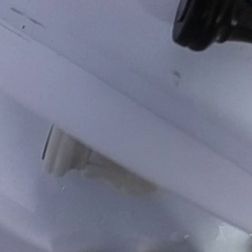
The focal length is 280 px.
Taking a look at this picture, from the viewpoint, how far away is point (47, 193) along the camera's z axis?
8.1cm

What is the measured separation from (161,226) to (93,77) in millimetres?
46

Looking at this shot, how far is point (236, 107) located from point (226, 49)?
0.015 metres

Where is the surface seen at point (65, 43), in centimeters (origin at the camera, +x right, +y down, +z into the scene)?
(-1.6, -2.0, 6.8)

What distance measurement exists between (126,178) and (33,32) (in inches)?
1.77

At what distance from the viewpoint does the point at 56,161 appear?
0.223 ft

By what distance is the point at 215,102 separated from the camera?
0.221 feet

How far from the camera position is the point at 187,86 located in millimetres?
67

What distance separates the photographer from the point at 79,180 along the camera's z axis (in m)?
0.077

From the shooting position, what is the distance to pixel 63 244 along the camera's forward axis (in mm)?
86

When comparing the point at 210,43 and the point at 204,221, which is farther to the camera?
the point at 204,221

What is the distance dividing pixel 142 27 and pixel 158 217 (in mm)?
51

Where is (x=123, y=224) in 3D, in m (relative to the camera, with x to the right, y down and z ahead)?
(-0.001, 0.029, 0.080)

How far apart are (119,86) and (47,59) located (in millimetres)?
20

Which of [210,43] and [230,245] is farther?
[230,245]

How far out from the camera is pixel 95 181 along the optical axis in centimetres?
7.5

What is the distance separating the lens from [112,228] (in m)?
0.081

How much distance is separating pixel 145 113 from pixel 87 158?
18 mm

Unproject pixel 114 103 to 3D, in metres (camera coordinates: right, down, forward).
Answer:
(-0.003, -0.005, 0.068)

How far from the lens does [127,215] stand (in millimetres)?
78
